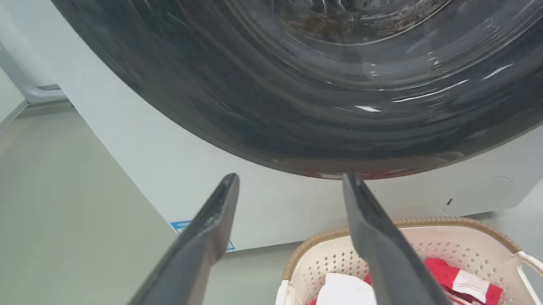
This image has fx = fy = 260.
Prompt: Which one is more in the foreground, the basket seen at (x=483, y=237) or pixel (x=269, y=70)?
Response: The closer one is pixel (x=269, y=70).

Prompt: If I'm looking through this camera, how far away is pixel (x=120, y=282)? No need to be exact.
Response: Looks like 51 cm.

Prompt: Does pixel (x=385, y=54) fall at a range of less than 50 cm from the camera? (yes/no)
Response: Yes

